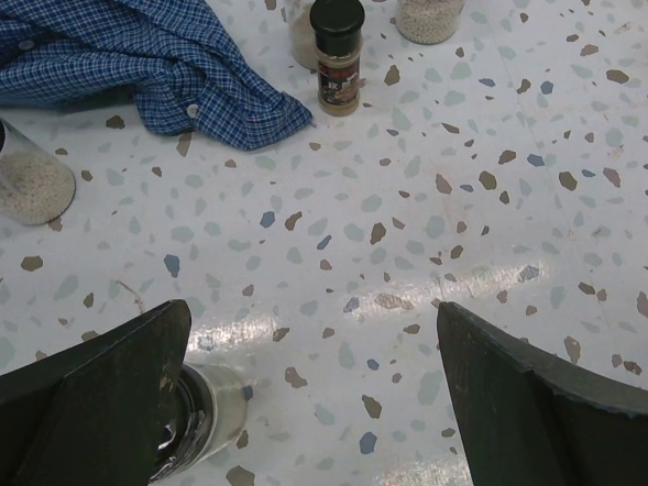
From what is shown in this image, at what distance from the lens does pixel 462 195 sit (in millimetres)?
373

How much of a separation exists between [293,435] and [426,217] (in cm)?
20.6

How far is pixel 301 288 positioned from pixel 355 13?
0.701 ft

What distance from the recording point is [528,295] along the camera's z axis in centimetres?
34.4

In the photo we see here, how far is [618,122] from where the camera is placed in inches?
15.28

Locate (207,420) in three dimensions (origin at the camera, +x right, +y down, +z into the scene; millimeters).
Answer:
(-64, 98, 237)

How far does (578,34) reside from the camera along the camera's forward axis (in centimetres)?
42.1

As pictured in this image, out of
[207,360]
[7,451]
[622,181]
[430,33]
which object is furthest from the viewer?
[430,33]

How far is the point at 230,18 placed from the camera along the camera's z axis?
446 mm

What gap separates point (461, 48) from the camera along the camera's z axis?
421mm

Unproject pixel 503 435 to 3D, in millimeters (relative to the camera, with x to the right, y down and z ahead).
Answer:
(39, 42, 92)

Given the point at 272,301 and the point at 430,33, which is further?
the point at 430,33

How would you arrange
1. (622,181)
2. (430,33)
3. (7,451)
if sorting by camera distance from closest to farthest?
(7,451) < (622,181) < (430,33)

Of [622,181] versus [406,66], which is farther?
[406,66]

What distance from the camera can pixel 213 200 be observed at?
383 millimetres

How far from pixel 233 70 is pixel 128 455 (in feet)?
1.096

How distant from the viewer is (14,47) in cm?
38.5

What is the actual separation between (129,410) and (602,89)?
0.471m

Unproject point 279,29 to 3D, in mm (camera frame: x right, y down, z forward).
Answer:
(-45, -220, 438)

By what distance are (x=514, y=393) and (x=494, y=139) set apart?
348 mm

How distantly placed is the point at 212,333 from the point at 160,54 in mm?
239

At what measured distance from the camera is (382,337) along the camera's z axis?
0.339 meters

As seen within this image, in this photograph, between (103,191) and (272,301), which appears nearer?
(272,301)
